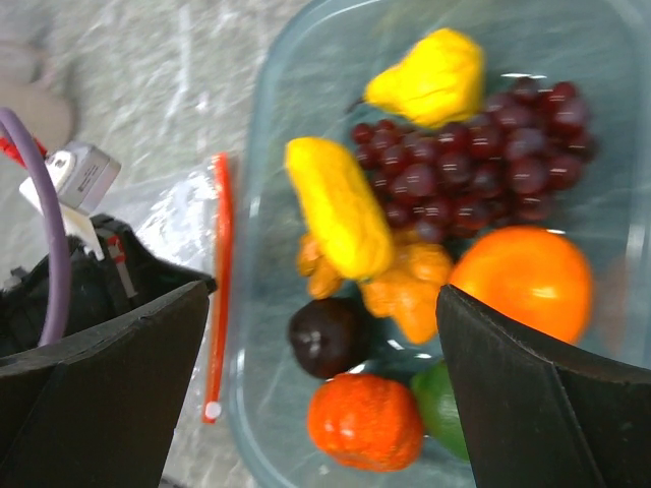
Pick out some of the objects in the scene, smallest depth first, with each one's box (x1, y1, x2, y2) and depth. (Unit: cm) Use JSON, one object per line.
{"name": "orange fruit", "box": [450, 226, 593, 344], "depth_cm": 22.5}
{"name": "dark purple fruit", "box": [549, 98, 590, 137], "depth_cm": 22.7}
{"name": "red grape bunch", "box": [351, 77, 596, 243], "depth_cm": 22.8}
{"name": "dark purple fruit", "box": [567, 131, 598, 163], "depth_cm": 23.0}
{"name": "dark purple fruit", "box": [494, 105, 535, 132], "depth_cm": 23.2}
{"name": "dark purple fruit", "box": [538, 81, 579, 115], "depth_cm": 23.5}
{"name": "dark purple fruit", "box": [437, 122, 470, 152], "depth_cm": 23.7}
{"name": "dark purple fruit", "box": [484, 93, 516, 113], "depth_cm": 24.5}
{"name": "dark purple fruit", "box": [511, 76, 540, 105], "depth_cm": 24.6}
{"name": "green avocado", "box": [411, 361, 469, 461], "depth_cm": 25.1}
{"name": "yellow squash", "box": [364, 28, 483, 128], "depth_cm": 25.1}
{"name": "orange pumpkin", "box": [307, 373, 424, 472], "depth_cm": 25.6}
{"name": "yellow squash", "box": [285, 137, 394, 280], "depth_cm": 26.4}
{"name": "orange pumpkin", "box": [360, 234, 453, 345], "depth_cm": 27.8}
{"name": "dark purple fruit", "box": [288, 298, 369, 379], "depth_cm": 28.9}
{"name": "dark purple fruit", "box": [376, 119, 398, 131], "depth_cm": 30.3}
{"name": "orange pumpkin", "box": [296, 234, 344, 300], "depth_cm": 30.6}
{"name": "dark purple fruit", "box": [351, 123, 374, 144], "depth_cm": 31.5}
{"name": "clear plastic bin", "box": [228, 0, 651, 488], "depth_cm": 36.2}
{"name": "clear plastic bag", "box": [99, 163, 254, 488], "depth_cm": 44.9}

